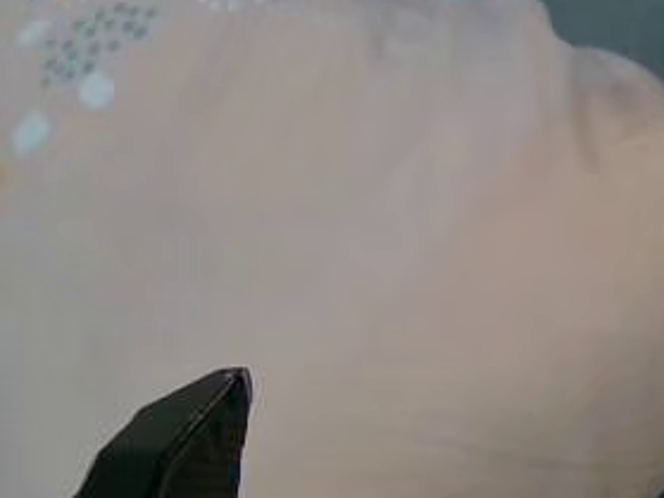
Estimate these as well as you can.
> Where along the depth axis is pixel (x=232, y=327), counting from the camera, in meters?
0.363
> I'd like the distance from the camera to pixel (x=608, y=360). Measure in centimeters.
31.8
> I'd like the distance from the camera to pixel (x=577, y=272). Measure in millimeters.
325
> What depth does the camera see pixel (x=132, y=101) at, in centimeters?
45.8
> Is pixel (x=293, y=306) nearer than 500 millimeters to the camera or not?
Yes
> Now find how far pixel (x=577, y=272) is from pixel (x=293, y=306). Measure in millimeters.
104
